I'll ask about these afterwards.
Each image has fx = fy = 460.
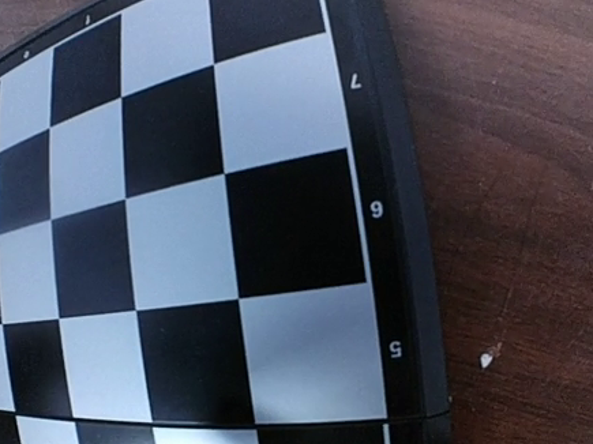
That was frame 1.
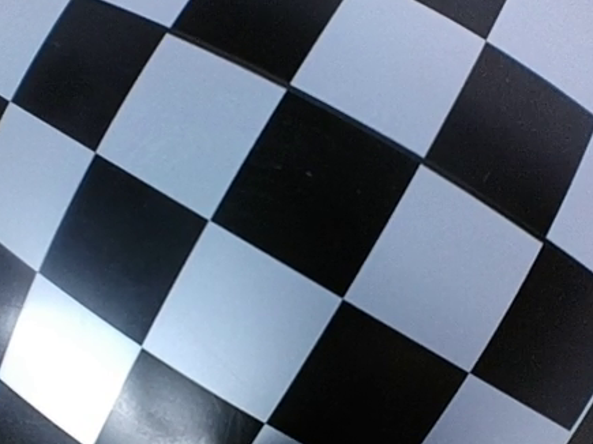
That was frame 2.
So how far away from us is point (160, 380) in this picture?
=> 3.7 inches
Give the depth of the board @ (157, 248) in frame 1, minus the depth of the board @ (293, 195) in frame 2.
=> 1.0 inches
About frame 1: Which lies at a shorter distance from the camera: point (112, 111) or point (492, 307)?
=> point (492, 307)
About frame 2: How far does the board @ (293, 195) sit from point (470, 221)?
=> 1.4 inches
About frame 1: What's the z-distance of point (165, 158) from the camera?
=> 4.8 inches
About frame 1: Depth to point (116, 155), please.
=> 5.0 inches
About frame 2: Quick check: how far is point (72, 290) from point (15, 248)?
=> 0.8 inches
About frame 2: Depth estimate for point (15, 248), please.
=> 3.9 inches
